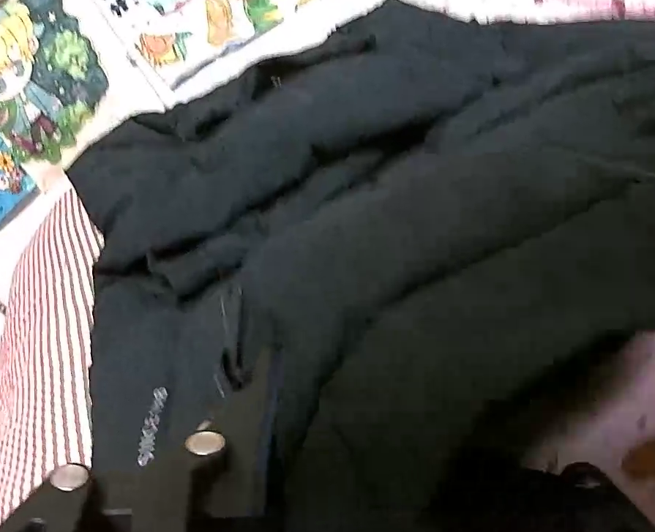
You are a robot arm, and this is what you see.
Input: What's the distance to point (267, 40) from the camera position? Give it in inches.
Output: 30.0 inches
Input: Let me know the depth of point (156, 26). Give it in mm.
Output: 680 millimeters
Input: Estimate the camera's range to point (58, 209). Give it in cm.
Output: 52.2 centimeters
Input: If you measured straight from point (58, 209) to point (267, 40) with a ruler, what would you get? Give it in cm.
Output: 48.9 centimeters
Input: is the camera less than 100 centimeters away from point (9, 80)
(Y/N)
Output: Y
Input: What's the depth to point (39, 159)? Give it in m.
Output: 0.693 meters
